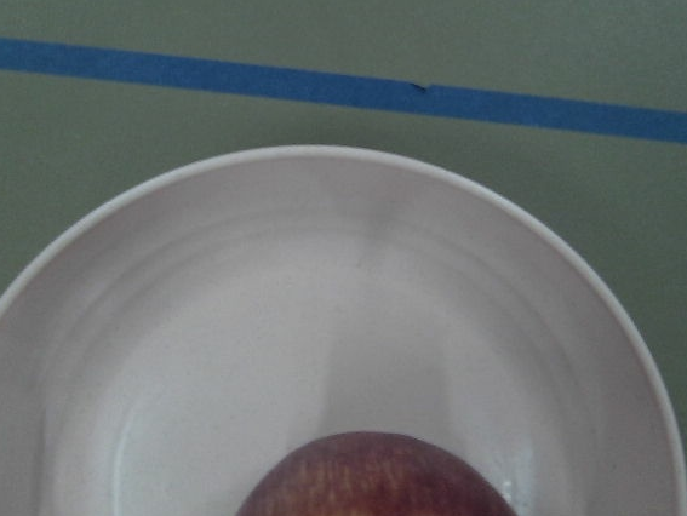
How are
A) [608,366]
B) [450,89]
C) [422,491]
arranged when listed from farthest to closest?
[450,89] → [608,366] → [422,491]

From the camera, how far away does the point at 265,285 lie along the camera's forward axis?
167 millimetres

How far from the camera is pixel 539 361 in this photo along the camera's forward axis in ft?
0.55

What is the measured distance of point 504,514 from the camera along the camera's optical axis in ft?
0.43

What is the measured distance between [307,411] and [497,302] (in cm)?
6.5

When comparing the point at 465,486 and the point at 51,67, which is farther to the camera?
the point at 51,67

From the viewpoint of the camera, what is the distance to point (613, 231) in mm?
178

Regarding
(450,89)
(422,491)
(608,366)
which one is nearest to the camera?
(422,491)

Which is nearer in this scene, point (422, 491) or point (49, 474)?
point (422, 491)

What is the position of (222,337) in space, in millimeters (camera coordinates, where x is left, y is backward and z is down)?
(36, -167, 24)

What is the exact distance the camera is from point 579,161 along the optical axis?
178mm

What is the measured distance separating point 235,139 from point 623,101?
12.2 centimetres

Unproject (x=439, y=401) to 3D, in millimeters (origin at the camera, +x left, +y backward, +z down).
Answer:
(-29, -169, 43)

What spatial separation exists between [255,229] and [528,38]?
0.10 meters

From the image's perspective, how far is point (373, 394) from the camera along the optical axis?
168 millimetres

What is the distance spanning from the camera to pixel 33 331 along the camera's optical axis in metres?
0.15

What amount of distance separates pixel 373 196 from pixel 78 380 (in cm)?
10.1

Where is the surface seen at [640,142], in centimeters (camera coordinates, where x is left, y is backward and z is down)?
(-9.4, -17.9, -3.7)

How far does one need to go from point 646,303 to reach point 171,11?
0.17 m

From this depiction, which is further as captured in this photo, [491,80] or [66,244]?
[491,80]

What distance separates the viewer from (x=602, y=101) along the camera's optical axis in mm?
178

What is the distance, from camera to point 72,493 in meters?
0.17

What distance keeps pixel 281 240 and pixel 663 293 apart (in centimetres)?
12.1
